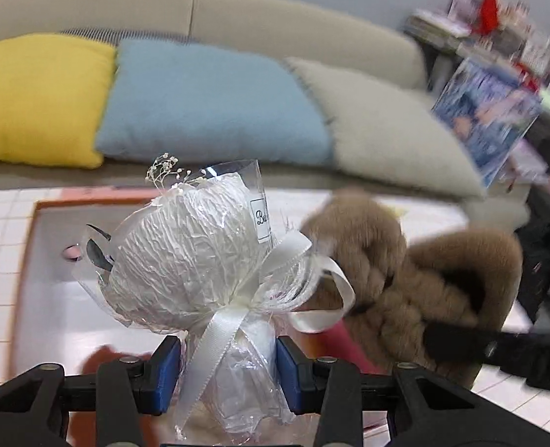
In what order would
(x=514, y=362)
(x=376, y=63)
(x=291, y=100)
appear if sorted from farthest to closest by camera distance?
(x=376, y=63) > (x=291, y=100) > (x=514, y=362)

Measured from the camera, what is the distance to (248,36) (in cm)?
110.7

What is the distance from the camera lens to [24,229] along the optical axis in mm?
392

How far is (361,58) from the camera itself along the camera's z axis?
1.268 m

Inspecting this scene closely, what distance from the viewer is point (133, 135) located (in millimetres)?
517

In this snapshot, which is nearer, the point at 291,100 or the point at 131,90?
the point at 131,90

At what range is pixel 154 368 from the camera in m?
0.096

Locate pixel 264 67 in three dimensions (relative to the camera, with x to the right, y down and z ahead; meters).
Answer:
(-0.017, -0.343, 0.753)

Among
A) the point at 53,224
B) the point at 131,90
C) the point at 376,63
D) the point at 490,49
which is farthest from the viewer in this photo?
the point at 376,63

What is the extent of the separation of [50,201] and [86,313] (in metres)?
0.122

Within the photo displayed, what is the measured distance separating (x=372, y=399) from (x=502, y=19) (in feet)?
6.212

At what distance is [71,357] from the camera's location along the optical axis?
11.37 inches

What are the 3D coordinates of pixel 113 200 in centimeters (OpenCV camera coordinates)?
(-14.6, -2.3, 31.3)

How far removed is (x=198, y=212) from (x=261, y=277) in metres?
0.029

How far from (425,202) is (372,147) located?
7.05 inches

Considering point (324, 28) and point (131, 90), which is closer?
point (131, 90)

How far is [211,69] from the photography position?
0.669m

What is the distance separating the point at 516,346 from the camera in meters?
0.115

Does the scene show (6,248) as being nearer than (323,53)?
Yes

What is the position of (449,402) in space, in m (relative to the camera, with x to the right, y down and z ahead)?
(0.044, 0.041, 0.074)

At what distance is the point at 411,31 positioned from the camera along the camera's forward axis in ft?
4.599

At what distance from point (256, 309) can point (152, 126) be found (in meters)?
0.481

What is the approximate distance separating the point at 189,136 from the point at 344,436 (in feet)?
1.770
